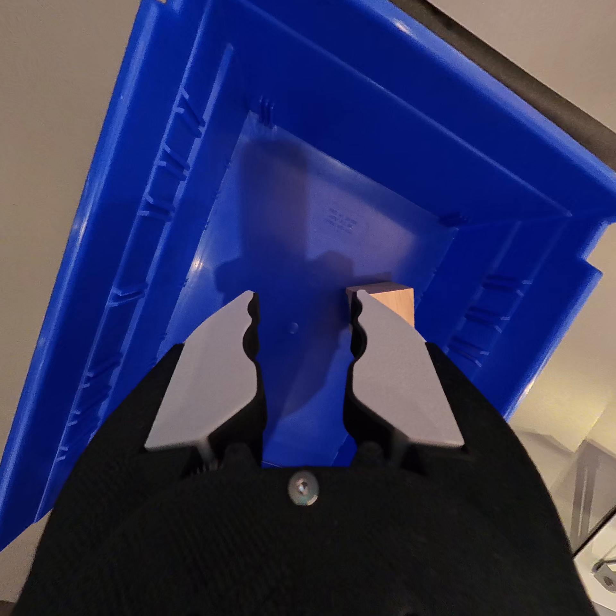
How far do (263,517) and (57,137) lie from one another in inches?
9.81

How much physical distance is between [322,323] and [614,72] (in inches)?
11.85

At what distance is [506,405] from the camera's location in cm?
13.6

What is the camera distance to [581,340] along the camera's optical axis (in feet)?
0.837

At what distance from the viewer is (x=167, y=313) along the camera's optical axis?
0.634 ft

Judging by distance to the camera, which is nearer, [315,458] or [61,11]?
[61,11]

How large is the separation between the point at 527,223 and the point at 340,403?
193mm

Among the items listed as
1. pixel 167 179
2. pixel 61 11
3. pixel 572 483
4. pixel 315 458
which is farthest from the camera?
pixel 572 483

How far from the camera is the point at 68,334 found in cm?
10.9

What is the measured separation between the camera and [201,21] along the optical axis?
0.103 metres

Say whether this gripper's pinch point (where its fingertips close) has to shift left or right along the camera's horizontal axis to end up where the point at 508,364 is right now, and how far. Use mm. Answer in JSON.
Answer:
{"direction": "right", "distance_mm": 112}

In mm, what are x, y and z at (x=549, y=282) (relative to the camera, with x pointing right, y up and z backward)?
(130, 14, -139)

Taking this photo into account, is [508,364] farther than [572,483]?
No

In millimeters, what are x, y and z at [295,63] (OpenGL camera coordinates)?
(-6, 116, -123)

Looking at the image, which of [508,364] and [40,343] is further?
[508,364]

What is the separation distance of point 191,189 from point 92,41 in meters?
0.120

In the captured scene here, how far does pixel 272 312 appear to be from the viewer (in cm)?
21.1

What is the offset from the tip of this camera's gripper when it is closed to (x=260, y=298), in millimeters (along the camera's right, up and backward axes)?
(-37, 1, -62)

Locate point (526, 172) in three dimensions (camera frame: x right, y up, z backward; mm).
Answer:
(107, 67, -127)

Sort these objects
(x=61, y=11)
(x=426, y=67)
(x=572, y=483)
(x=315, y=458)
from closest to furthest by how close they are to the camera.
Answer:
(x=426, y=67) → (x=61, y=11) → (x=315, y=458) → (x=572, y=483)

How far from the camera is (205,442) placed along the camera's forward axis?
0.062m

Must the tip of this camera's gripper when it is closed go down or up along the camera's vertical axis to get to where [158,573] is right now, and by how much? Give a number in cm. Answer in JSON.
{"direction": "down", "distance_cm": 4.7}

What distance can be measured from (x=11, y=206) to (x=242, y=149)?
161 mm

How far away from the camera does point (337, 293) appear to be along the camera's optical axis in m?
0.214

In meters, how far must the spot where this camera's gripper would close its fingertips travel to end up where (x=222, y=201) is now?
0.103

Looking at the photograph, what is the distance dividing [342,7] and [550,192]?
129 millimetres

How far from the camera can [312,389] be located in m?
0.231
